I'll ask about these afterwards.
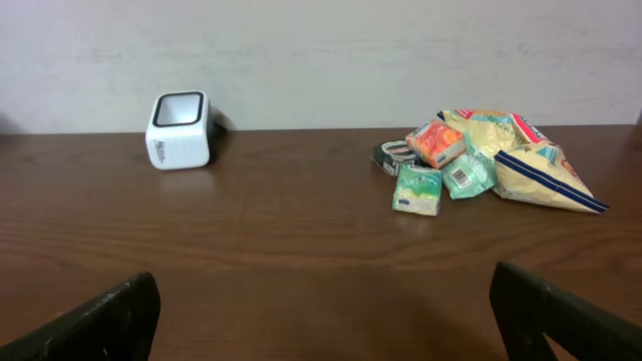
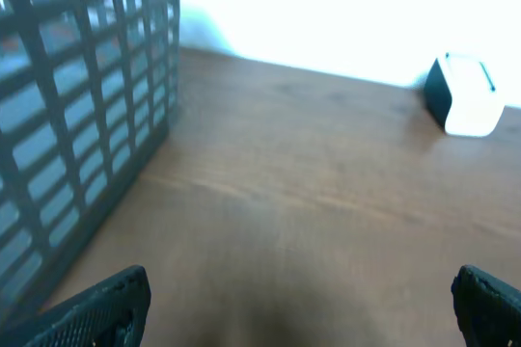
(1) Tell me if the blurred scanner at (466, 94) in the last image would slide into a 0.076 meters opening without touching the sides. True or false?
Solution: false
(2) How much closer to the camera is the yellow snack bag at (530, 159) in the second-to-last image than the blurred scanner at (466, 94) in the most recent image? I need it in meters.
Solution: 0.071
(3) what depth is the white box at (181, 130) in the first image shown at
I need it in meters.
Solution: 0.471
